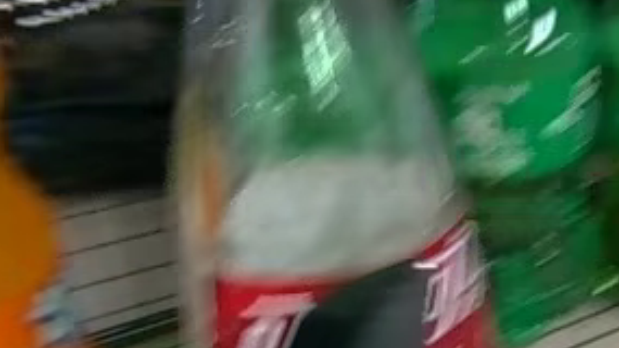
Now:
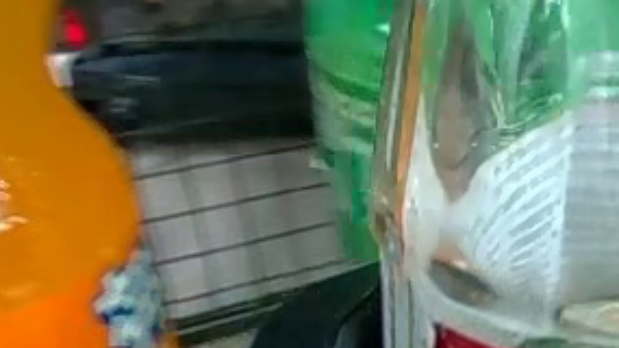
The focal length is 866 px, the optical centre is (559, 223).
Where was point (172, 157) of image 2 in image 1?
[64, 203]
